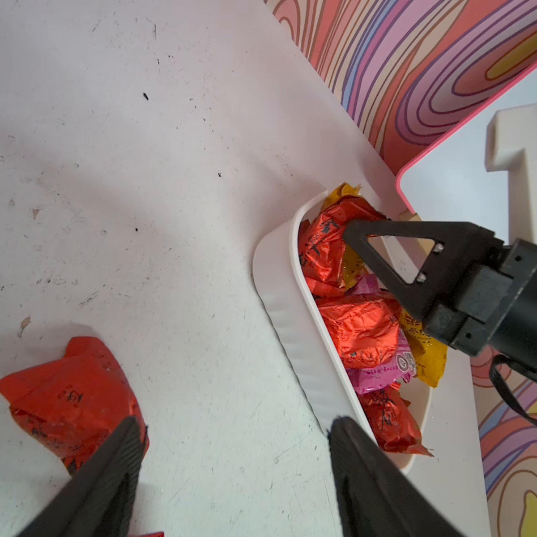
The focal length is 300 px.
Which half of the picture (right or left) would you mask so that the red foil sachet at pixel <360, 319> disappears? right
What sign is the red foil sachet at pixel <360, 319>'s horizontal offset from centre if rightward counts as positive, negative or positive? positive
